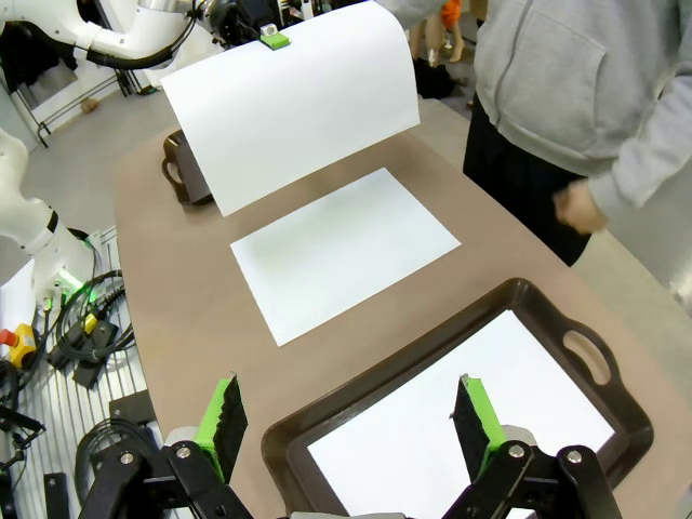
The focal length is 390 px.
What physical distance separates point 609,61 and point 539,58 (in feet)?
0.367

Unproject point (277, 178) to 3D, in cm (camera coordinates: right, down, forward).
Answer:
(-8.3, -10.9, 44.8)

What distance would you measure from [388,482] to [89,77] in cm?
442.9

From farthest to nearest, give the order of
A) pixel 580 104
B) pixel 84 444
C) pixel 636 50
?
pixel 84 444 → pixel 580 104 → pixel 636 50

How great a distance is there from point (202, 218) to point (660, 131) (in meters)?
0.729

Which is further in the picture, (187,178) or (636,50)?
(187,178)

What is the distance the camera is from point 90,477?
541mm

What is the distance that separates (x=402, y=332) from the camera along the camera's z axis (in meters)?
0.486

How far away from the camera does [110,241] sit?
87.1 centimetres

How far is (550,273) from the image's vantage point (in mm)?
500

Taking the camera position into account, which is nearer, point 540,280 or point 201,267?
point 540,280

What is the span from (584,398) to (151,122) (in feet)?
10.768

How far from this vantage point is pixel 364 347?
482mm

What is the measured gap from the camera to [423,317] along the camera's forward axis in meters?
0.494

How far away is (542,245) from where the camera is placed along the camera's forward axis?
527 mm

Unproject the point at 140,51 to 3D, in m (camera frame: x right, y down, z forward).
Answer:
(-0.341, -0.360, 0.504)

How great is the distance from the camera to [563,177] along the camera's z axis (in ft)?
1.992

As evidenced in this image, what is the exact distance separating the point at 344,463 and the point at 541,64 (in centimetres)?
60.4

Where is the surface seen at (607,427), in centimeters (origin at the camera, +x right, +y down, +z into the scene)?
(30.7, 18.5, 36.3)

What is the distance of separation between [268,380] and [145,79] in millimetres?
3724

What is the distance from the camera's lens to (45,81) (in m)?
2.751

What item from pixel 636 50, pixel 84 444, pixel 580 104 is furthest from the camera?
pixel 84 444

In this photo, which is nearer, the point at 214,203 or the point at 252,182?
the point at 252,182
